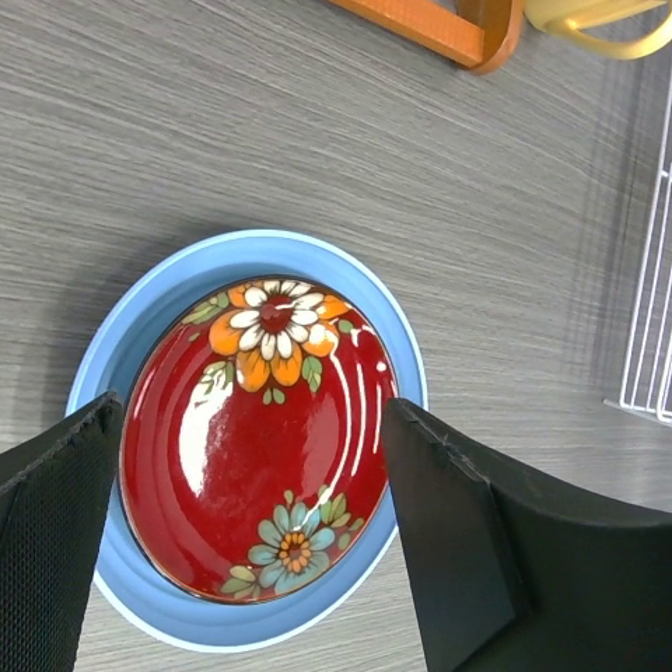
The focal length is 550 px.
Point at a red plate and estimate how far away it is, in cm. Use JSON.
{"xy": [254, 469], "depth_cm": 26.8}
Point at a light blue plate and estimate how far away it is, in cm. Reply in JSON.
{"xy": [185, 622], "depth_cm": 24.4}
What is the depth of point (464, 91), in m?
0.350
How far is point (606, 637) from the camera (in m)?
0.061
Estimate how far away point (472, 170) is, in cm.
35.9
